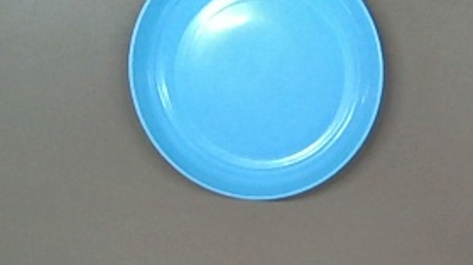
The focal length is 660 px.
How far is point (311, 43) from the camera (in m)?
0.519
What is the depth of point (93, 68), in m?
0.535
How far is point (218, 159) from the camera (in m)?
0.539
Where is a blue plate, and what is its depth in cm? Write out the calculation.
Position in the image: (255, 51)
Edge pixels: (129, 70), (382, 70)
Size in pixels = 382 - 129 = 253 px
Physical size: about 19.9 cm
Depth = focal length * physical size / size in pixels = 660 * 19.9 / 253 = 51.9 cm
